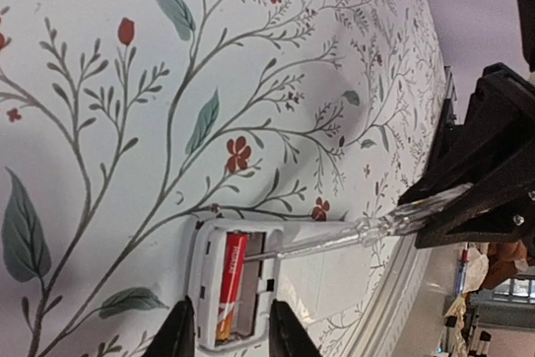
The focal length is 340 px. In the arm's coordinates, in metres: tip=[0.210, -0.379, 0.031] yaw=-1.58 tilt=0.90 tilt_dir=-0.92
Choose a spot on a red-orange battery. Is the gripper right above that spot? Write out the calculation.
Red-orange battery: pixel (235, 240)
Going straight down, the gripper lands at: (175, 288)
Gap right in the picture ≈ 0.018 m
Gap up in the picture ≈ 0.018 m
Picture right, in the arm's axes = (cos(yaw), sin(yaw)) = (cos(-1.58), sin(-1.58)) = (-0.009, -1.000)
Picture up, in the arm's axes = (-sin(yaw), cos(yaw)) = (1.000, -0.009)
Move = gap right × picture right + gap up × picture up = 0.018 × (-0.009, -1.000) + 0.018 × (1.000, -0.009) = (0.018, -0.018) m
Goal = tip + move = (0.210, -0.379) + (0.018, -0.018) = (0.228, -0.397) m
Distance to move = √(0.018² + (-0.018)²) = 0.025 m
Lined up (within 0.02 m)? 0.025 ≥ 0.02, so no
